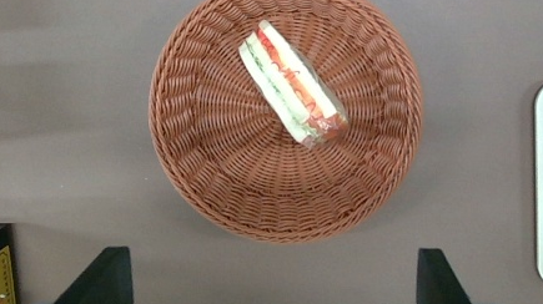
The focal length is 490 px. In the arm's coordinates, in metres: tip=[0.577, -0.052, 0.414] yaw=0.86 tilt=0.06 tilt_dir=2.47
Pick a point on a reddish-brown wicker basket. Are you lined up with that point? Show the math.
Reddish-brown wicker basket: pixel (226, 150)
Where the gripper would land: (300, 124)
Error right in the picture ≈ -0.091 m
Error up in the picture ≈ -0.048 m
Picture right, in the arm's axes = (cos(yaw), sin(yaw)) = (cos(0.86), sin(0.86)) = (0.652, 0.758)
Picture up, in the arm's axes = (-sin(yaw), cos(yaw)) = (-0.758, 0.652)
Move = error right × picture right + error up × picture up = -0.091 × (0.652, 0.758) + (-0.048) × (-0.758, 0.652) = (-0.023, -0.100) m
New position = tip + move = (0.577, -0.052) + (-0.023, -0.100) = (0.554, -0.152) m
Distance to move = √((-0.023)² + (-0.100)²) = 0.103 m
Lined up (within 0.02 m)? 0.103 ≥ 0.02, so no
